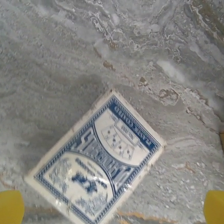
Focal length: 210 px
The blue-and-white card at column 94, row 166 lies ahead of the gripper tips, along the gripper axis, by 5.0 centimetres.
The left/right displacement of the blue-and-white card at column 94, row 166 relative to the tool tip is 1.3 centimetres to the left.
